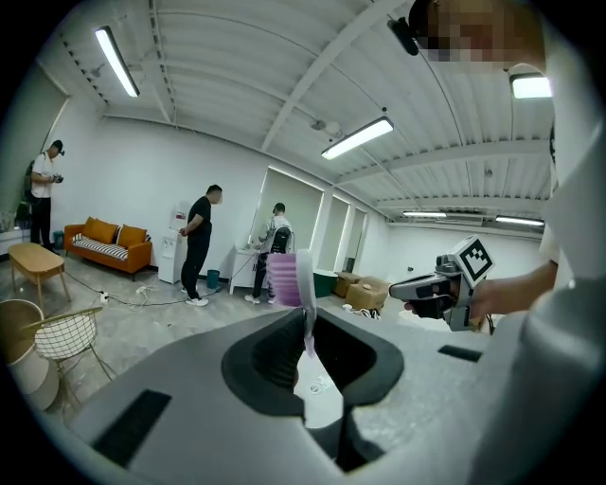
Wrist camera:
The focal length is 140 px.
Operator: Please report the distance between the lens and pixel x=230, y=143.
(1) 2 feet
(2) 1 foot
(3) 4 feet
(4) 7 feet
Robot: (4) 7 feet
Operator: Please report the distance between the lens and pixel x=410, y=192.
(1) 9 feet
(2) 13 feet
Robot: (1) 9 feet
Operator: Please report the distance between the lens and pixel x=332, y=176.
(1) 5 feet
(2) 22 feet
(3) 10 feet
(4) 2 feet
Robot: (3) 10 feet
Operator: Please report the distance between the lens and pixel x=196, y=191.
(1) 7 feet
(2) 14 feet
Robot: (1) 7 feet
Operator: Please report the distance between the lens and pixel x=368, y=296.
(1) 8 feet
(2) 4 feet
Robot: (1) 8 feet
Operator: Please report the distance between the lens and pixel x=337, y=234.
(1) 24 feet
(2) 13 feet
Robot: (2) 13 feet
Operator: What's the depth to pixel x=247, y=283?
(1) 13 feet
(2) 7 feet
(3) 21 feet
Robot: (2) 7 feet
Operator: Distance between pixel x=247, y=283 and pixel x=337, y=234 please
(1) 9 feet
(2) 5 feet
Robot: (1) 9 feet
